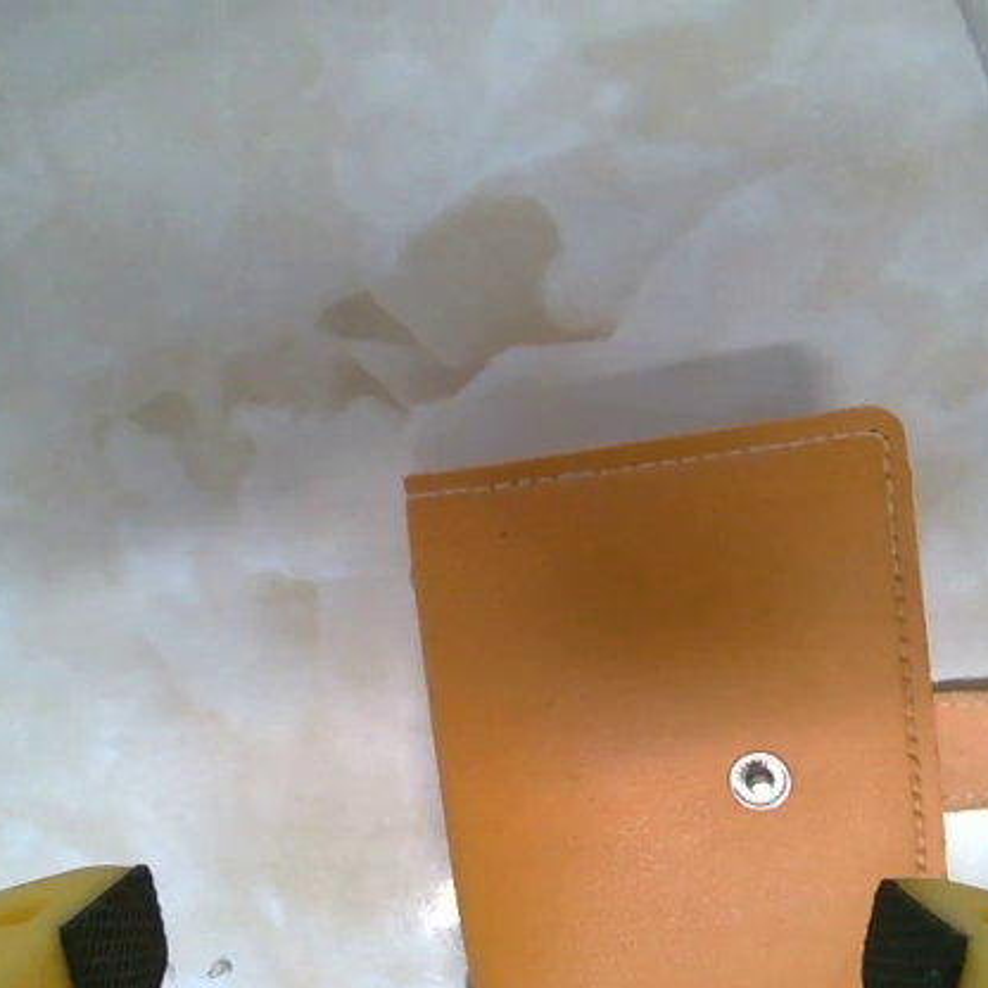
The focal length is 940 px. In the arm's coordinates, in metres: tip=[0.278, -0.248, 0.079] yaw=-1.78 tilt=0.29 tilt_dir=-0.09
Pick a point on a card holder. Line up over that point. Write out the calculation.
Card holder: pixel (678, 654)
Going straight down, the gripper lands at: (525, 748)
Offset right in the image: about 0.022 m
Offset up in the image: about 0.016 m
Image right, in the arm's axes = (cos(yaw), sin(yaw)) = (cos(-1.78), sin(-1.78)) = (-0.208, -0.978)
Image up, in the arm's axes = (-sin(yaw), cos(yaw)) = (0.978, -0.208)
Move = offset right * image right + offset up * image up = 0.022 * (-0.208, -0.978) + 0.016 * (0.978, -0.208) = (0.011, -0.025) m
Target = tip + move = (0.278, -0.248) + (0.011, -0.025) = (0.289, -0.273) m
Distance to move = sqrt(0.011^2 + (-0.025)^2) = 0.027 m
Lined up already (within 0.02 m)? 0.027 >= 0.02, so no
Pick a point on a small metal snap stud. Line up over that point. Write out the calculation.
Small metal snap stud: pixel (756, 777)
Going straight down, the gripper lands at: (525, 748)
Offset right in the image: about 0.034 m
Offset up in the image: about -0.003 m
Image right, in the arm's axes = (cos(yaw), sin(yaw)) = (cos(-1.78), sin(-1.78)) = (-0.208, -0.978)
Image up, in the arm's axes = (-sin(yaw), cos(yaw)) = (0.978, -0.208)
Move = offset right * image right + offset up * image up = 0.034 * (-0.208, -0.978) + (-0.003) * (0.978, -0.208) = (-0.010, -0.033) m
Target = tip + move = (0.278, -0.248) + (-0.010, -0.033) = (0.268, -0.281) m
Distance to move = sqrt((-0.010)^2 + (-0.033)^2) = 0.034 m
Lined up already (within 0.02 m)? 0.034 >= 0.02, so no
